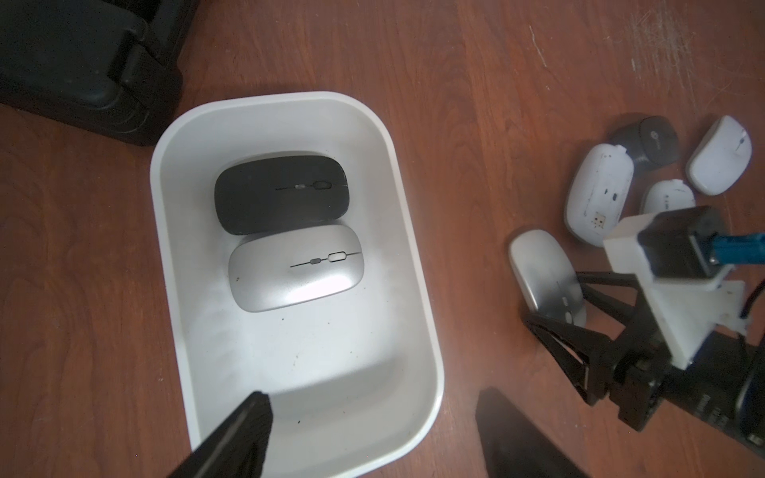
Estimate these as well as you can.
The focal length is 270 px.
### If the image gets a direction arrow showing which way the silver mouse at pixel 296,266 must move to reach the gripper, does it point right or left?
right

### From the camera's viewpoint, should the black mouse at pixel 283,193 be moved right or left to close the sideways gap to the white mouse at pixel 670,194?
right

### If a caption for this image read 'the white mouse at pixel 670,194 is on the left, the black mouse at pixel 283,193 is on the right', would the caption contain an error?
yes

### If you covered the half of the photo that does show the part of the black case at pixel 89,70, which half would stay visible, left or right?
right

